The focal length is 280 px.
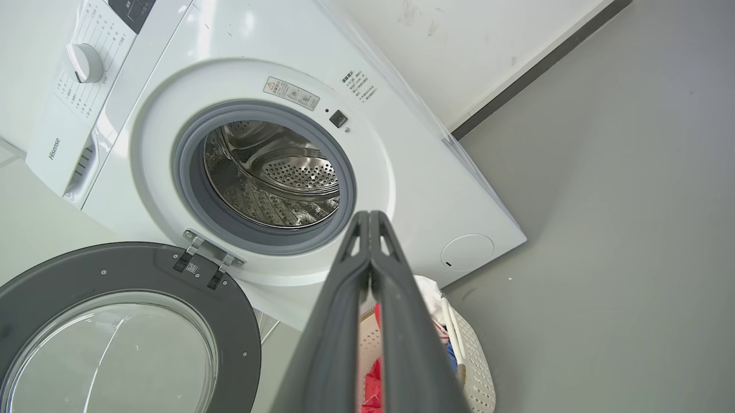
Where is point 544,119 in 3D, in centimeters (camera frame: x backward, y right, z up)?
(-82.5, 52.2, 24.5)

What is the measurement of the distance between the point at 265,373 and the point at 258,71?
1.127m

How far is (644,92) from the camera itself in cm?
62.6

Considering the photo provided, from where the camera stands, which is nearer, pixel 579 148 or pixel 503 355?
pixel 503 355

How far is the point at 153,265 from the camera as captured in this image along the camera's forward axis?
52.8 cm

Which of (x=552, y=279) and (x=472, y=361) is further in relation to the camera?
(x=552, y=279)

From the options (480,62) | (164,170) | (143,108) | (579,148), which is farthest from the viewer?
(480,62)

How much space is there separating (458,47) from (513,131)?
1.061 feet

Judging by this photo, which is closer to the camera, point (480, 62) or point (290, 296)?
point (290, 296)

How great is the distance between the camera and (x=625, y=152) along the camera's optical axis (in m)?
0.582

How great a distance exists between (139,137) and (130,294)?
27.4cm

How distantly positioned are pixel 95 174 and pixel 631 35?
1.320 metres

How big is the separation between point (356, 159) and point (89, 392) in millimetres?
578

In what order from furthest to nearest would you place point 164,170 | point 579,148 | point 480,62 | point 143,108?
1. point 480,62
2. point 579,148
3. point 164,170
4. point 143,108

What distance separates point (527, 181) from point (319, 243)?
55.3 cm

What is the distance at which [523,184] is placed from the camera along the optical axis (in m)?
0.737

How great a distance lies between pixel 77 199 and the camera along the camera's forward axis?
0.520 m

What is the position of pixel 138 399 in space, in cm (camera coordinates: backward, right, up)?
(-46.0, -38.4, -33.5)

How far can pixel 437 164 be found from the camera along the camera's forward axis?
1.598 feet

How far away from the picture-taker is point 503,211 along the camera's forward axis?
0.552 meters

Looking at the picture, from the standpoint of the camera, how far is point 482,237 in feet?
1.931

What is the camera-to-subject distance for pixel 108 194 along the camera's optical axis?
52.0 cm

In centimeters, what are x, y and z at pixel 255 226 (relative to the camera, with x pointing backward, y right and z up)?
(-66.3, -25.7, -5.5)
